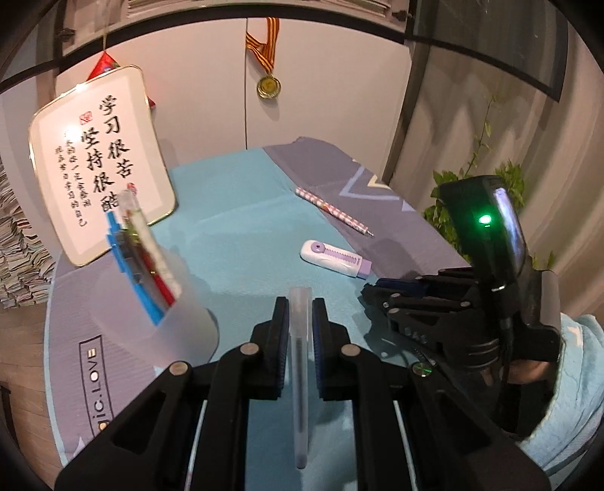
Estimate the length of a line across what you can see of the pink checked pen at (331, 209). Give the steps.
Actual span: about 13.1 cm
Opposite edges: (295, 188), (373, 235)
Span in the image = sqrt((373 - 295)^2 + (235 - 188)^2) = 91 px
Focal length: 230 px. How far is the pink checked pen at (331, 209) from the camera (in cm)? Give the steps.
Depth = focal length * actual span / span in the image = 230 * 13.1 / 91 = 33.1 cm
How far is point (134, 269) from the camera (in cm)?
12.3
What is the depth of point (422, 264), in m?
0.270
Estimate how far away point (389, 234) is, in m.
0.303
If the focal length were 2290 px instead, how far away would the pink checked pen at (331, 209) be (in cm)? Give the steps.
Depth = focal length * actual span / span in the image = 2290 * 13.1 / 91 = 329.7 cm
